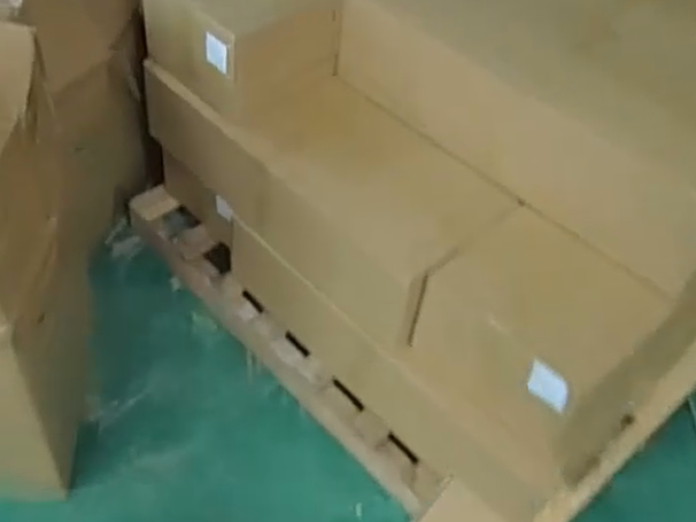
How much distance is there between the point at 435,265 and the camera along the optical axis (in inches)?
54.96

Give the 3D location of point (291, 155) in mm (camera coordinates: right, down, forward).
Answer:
(-110, -201, 1490)

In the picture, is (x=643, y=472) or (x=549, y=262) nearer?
(x=549, y=262)

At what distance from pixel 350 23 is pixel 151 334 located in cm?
87.9

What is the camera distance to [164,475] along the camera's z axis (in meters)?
1.61

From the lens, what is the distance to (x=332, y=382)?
166.6cm

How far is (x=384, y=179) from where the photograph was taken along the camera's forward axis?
4.644ft

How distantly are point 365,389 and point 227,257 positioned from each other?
453 mm

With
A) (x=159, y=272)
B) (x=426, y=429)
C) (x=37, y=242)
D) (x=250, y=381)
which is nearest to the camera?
(x=37, y=242)

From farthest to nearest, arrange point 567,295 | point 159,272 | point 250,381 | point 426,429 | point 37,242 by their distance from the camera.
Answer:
1. point 159,272
2. point 250,381
3. point 426,429
4. point 567,295
5. point 37,242

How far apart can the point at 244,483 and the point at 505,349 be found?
617 mm

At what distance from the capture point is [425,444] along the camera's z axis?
153.9 centimetres

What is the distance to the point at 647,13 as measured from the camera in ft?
5.08

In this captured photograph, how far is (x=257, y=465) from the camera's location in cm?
164.1

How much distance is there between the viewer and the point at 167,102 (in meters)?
1.69

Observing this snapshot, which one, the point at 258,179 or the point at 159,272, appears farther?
the point at 159,272

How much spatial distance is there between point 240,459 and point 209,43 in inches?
33.19

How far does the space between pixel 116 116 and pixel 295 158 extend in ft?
1.80

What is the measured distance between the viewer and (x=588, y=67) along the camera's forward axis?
1.56 meters

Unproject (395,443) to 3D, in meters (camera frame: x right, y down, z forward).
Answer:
(0.088, 0.355, 1.596)

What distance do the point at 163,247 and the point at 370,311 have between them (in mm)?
626

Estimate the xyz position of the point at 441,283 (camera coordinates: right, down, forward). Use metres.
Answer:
(0.156, 0.037, 1.386)

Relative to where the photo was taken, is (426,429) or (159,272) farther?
(159,272)
